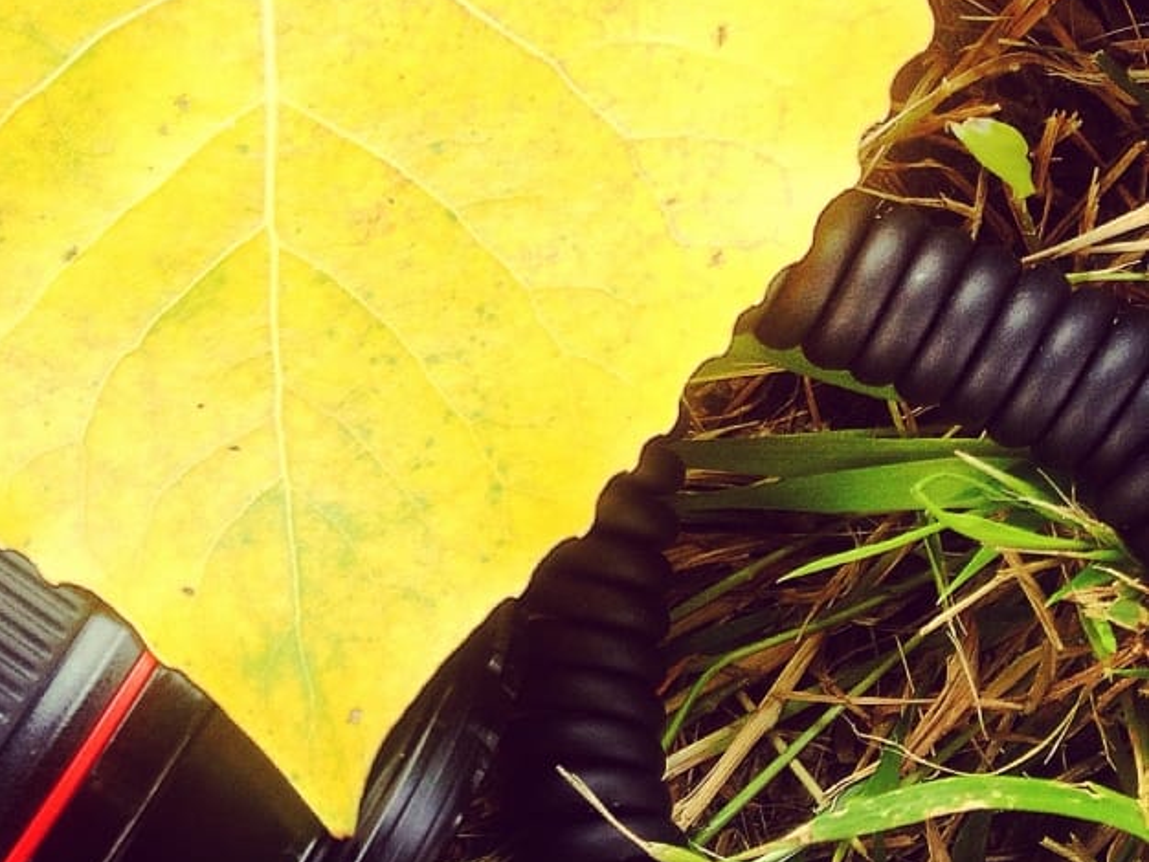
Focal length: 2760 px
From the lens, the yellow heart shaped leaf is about 202 mm away.
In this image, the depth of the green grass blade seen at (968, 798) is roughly 252 mm.
